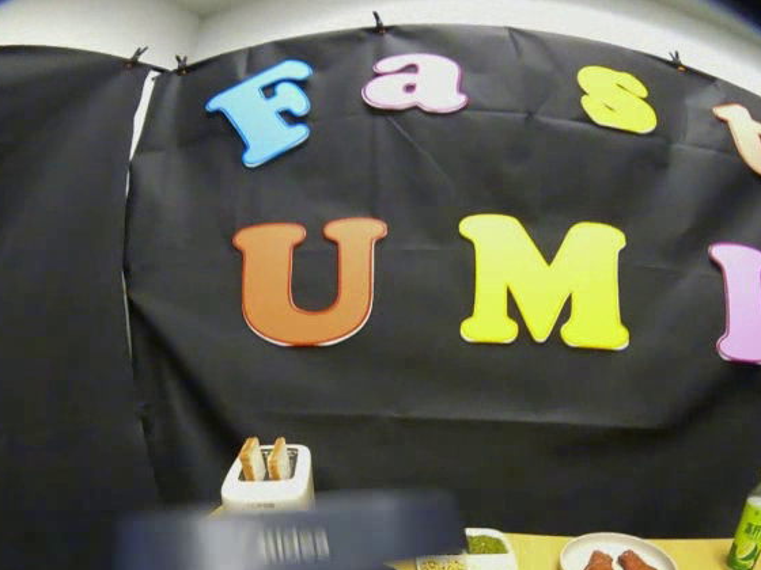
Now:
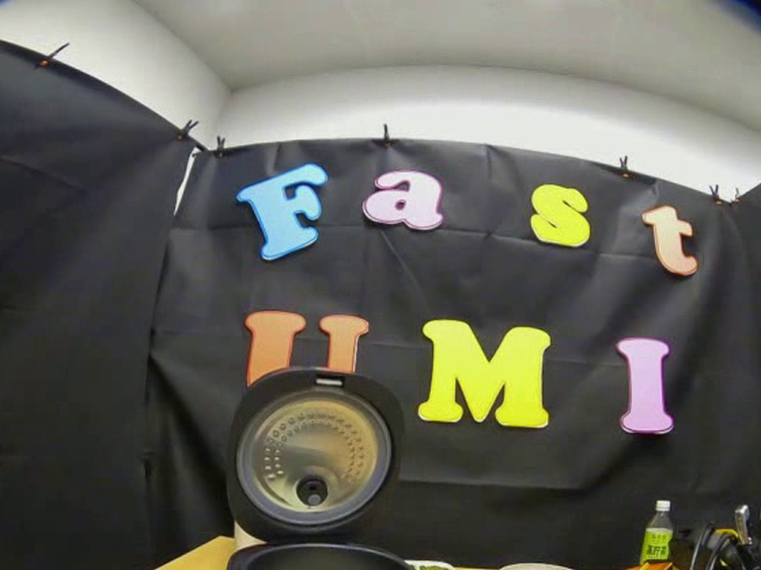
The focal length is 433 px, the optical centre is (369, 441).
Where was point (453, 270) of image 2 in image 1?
[490, 156]
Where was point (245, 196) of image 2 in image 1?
[215, 104]
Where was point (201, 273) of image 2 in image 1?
[175, 196]
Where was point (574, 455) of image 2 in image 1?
[659, 386]
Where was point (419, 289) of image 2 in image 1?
[448, 180]
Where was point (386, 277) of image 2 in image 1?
[403, 169]
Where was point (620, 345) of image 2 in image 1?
[712, 250]
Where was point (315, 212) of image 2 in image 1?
[303, 107]
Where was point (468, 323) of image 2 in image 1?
[517, 218]
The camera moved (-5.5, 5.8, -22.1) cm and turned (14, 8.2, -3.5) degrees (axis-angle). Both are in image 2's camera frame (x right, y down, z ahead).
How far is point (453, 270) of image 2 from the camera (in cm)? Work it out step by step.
In image 1: (490, 156)
Lens distortion: too large to triangulate
Depth ≈ 101.6 cm
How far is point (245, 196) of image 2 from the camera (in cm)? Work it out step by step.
In image 1: (215, 104)
Lens distortion: too large to triangulate
Depth ≈ 102.1 cm
